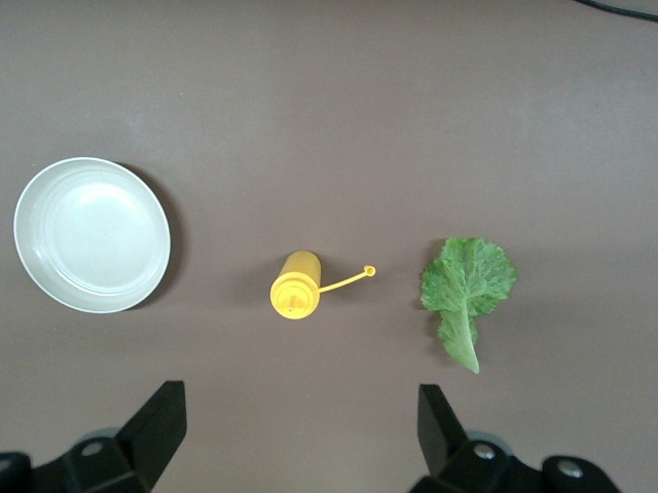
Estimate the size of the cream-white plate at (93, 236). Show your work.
True span ≈ 19.8 cm
Opposite edges: (34, 177), (150, 293)
Span in the image = sqrt((150 - 34)^2 + (293 - 177)^2) = 164 px
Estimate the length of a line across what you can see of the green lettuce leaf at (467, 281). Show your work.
True span ≈ 14.1 cm
Opposite edges: (443, 341), (484, 240)
Span in the image = sqrt((484 - 443)^2 + (341 - 240)^2) = 109 px
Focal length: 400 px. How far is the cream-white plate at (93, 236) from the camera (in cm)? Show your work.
Distance from the camera = focal length * true span / span in the image = 400 * 19.8 / 164 = 48.3 cm
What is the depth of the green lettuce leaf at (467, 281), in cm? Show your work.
Distance from the camera = focal length * true span / span in the image = 400 * 14.1 / 109 = 51.7 cm
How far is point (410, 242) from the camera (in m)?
0.515
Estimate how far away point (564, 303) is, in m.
0.524
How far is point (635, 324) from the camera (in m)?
0.526
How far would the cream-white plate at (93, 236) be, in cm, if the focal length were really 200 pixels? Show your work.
Distance from the camera = focal length * true span / span in the image = 200 * 19.8 / 164 = 24.1 cm
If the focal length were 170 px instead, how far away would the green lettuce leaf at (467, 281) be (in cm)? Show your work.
Distance from the camera = focal length * true span / span in the image = 170 * 14.1 / 109 = 22.0 cm
